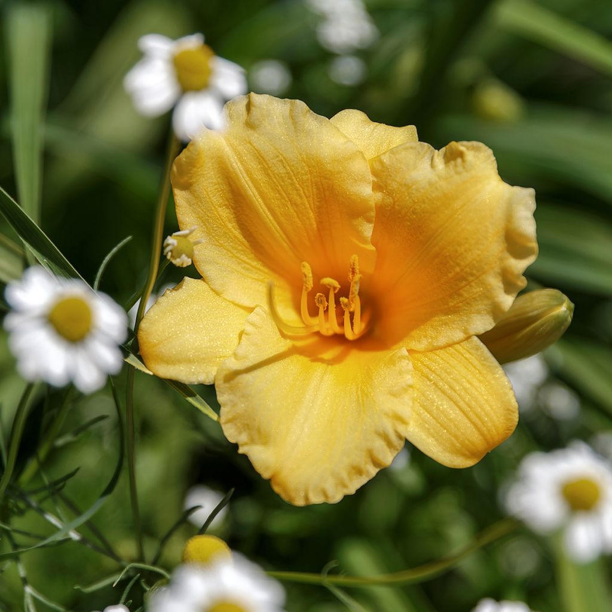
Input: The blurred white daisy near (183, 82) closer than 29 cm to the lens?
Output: Yes
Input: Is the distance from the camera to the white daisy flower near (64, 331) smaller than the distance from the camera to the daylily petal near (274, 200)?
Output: Yes
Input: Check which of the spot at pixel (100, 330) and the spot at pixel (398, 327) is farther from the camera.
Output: spot at pixel (398, 327)
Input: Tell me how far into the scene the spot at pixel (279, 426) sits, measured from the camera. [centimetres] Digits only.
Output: 21.6
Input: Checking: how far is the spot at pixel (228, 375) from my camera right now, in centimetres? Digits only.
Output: 21.7
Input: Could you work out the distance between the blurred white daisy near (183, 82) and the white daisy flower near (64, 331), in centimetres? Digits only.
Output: 5.6
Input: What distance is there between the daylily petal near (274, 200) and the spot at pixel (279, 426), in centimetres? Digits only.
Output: 4.9
